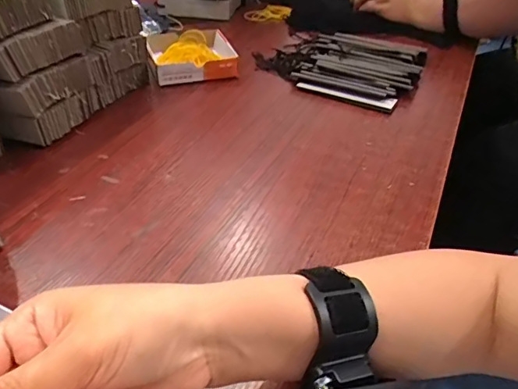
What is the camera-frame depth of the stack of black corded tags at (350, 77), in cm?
65.7
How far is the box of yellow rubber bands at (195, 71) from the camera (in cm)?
64.6
